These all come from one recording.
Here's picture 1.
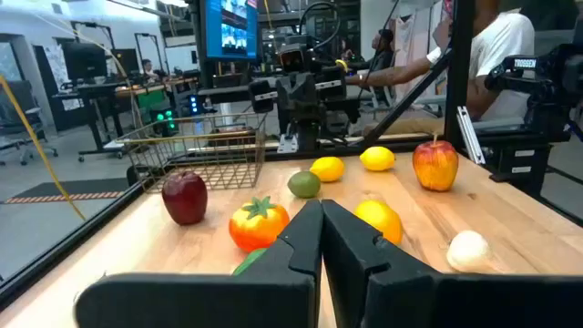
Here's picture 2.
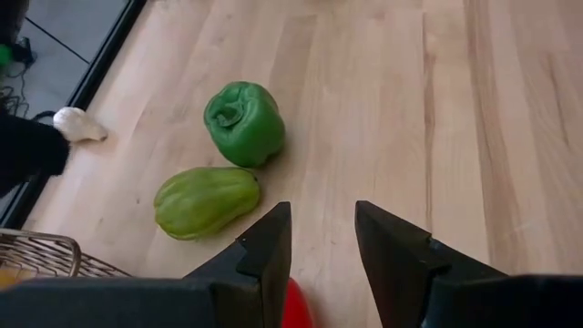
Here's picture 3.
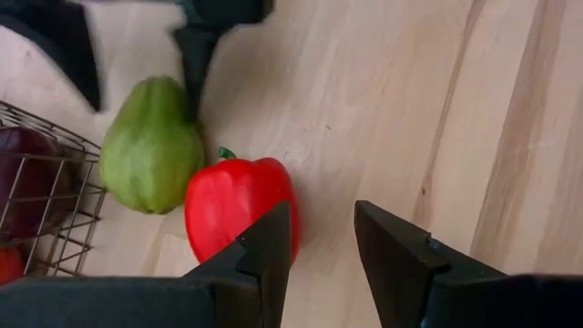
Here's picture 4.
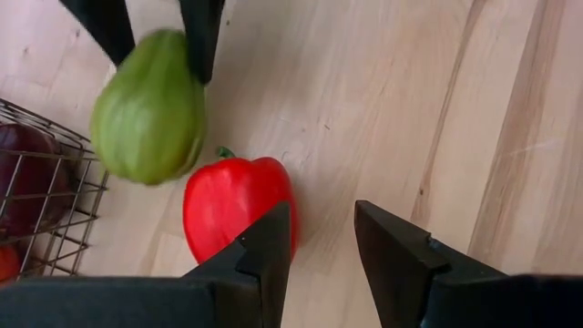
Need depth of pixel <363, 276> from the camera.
0.230m.
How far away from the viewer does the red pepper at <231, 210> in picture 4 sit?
0.172m.
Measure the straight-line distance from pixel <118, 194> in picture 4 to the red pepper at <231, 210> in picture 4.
0.138m.
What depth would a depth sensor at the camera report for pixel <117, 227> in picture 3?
0.250m.
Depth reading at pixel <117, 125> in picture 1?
3.885m.
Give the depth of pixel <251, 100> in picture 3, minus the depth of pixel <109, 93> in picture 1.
-3.444m.
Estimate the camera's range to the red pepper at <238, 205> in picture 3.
0.172m.
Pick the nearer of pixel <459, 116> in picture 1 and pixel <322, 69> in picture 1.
Pixel <322, 69> in picture 1.
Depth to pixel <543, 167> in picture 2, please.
0.260m.
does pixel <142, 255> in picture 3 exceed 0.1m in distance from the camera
Yes.
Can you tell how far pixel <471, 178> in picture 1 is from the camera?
0.521m.
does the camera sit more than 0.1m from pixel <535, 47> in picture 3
Yes.
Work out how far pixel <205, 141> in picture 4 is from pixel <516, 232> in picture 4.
0.255m.
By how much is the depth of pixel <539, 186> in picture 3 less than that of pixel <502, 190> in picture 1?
0.252m.
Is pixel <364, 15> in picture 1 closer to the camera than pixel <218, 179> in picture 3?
No.
